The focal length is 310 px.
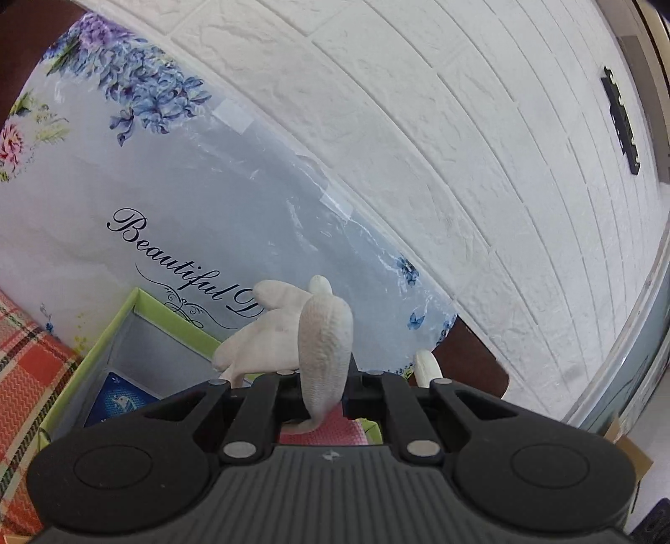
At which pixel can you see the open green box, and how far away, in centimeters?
(113, 331), 16.4 centimeters

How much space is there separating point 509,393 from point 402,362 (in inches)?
12.14

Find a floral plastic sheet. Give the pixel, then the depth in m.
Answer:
(176, 218), 0.209 m

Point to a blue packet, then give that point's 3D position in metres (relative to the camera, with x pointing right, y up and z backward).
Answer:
[117, 402], at (-0.167, -0.094, -0.189)

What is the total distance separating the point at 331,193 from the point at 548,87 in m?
0.361

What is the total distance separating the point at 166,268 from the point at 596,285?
0.714m

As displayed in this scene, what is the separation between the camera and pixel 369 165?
0.265 meters

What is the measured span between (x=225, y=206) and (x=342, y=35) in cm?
18.8

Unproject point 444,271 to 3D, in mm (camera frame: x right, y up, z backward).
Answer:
(126, 12, -328)

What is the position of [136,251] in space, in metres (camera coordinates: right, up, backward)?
(-0.151, 0.024, -0.208)

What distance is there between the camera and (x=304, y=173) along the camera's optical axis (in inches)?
9.07

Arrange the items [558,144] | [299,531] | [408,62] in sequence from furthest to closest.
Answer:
[558,144]
[408,62]
[299,531]

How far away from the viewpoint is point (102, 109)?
16.0cm

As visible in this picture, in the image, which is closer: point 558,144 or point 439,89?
point 439,89

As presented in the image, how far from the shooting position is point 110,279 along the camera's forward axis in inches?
8.21

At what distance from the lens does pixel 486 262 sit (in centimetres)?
34.3

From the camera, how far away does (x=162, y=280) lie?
222 mm

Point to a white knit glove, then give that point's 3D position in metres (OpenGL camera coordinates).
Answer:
[325, 347], at (-0.001, -0.018, -0.083)

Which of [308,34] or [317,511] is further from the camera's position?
[308,34]

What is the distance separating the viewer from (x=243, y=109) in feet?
0.678

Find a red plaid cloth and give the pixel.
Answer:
(29, 368)

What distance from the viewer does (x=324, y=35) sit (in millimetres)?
210
